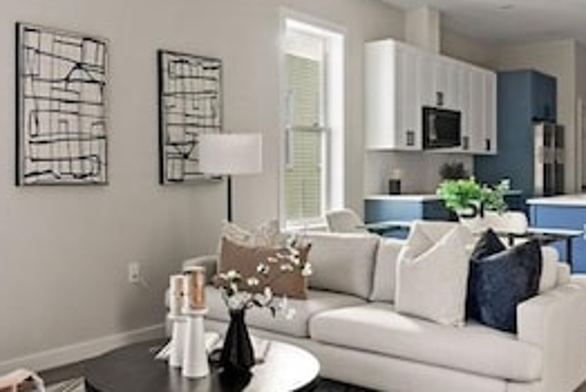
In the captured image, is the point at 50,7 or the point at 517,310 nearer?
the point at 517,310

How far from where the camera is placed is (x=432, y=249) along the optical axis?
329cm

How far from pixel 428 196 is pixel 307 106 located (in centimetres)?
172

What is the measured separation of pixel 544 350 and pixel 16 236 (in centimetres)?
269

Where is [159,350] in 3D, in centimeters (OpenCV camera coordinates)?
(-55, 63, 294)

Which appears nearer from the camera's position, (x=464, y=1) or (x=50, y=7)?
(x=50, y=7)

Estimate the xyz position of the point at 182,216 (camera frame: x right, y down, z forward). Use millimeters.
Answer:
(-760, 134, 4876)

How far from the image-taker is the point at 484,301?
10.4 ft

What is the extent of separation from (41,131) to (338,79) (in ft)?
10.3

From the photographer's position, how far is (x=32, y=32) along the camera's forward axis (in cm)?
385

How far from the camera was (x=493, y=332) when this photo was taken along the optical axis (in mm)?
3096

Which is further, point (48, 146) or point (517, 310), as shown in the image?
point (48, 146)

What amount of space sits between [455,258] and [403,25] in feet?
15.3

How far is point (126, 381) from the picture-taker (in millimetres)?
2582

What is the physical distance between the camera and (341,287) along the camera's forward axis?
401 cm

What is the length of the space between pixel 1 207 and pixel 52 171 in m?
0.36

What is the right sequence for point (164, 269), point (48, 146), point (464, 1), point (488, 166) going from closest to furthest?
point (48, 146) < point (164, 269) < point (464, 1) < point (488, 166)

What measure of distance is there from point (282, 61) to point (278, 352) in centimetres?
322

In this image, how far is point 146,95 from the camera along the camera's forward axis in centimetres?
457

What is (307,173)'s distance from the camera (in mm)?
6183

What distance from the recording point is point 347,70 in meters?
6.48

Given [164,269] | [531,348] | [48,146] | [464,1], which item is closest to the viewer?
[531,348]

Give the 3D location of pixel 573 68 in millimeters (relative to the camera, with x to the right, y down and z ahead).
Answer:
(3528, -1619, 9259)
